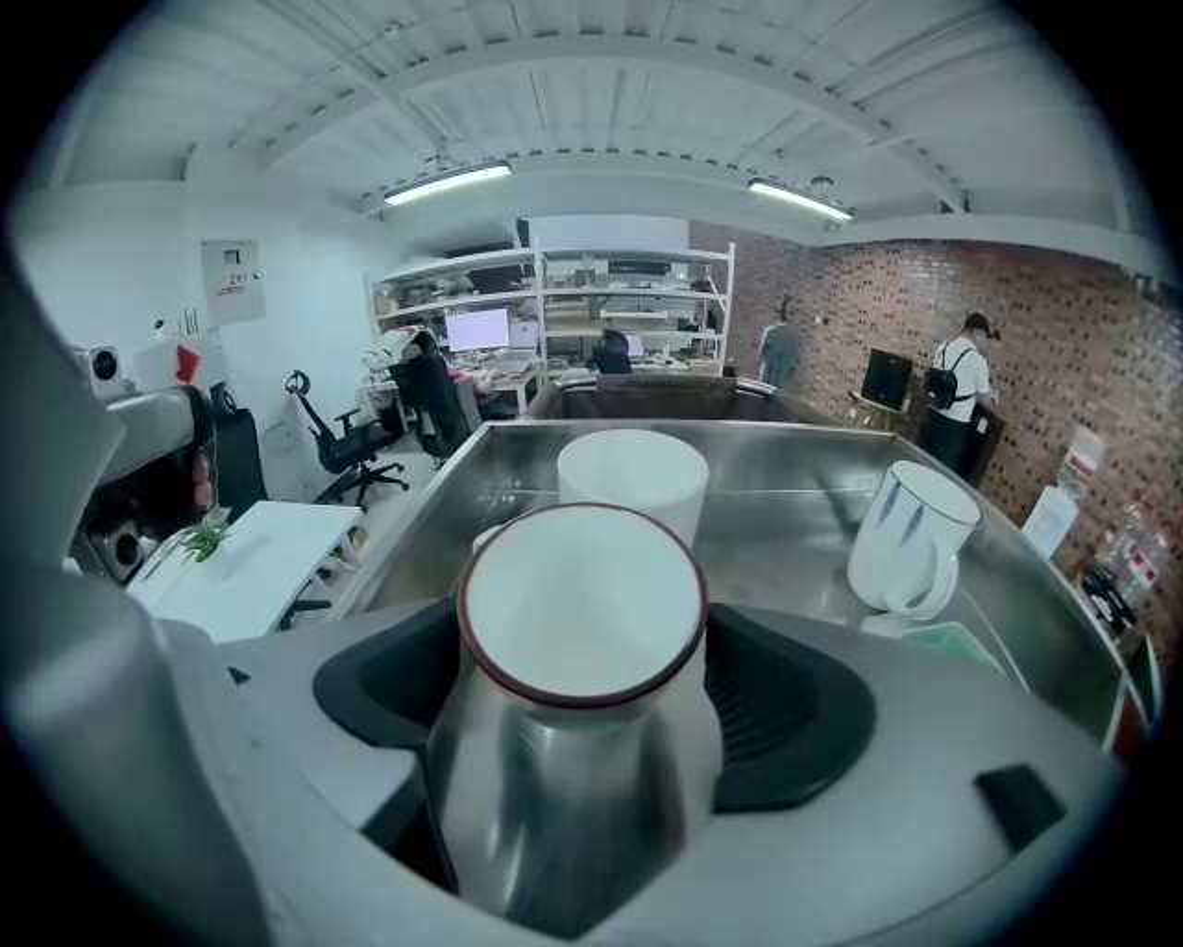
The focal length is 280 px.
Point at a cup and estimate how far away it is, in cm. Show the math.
Position in the image: (647, 472)
Endpoints: (563, 451), (703, 499)
Span in the image = sqrt((703 - 563)^2 + (499 - 451)^2) = 148 px
Actual span: about 7.6 cm
Depth = focal length * actual span / span in the image = 280 * 7.6 / 148 = 14.4 cm
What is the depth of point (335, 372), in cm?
209.9
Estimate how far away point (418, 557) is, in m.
0.143
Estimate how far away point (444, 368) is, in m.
1.509
